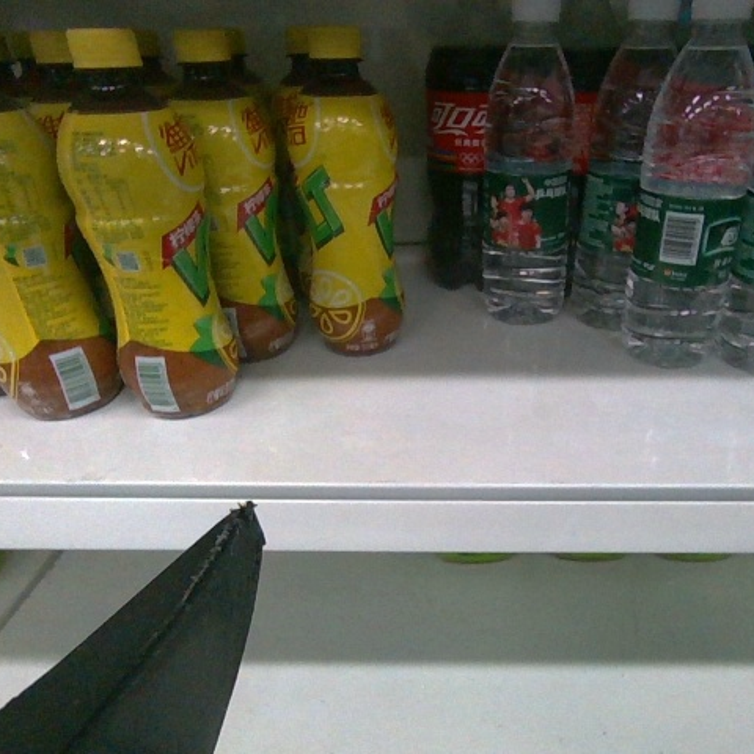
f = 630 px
Along the tool axis, the white shelf board at x=483, y=435 sits beyond the tool tip by 22.8 cm.
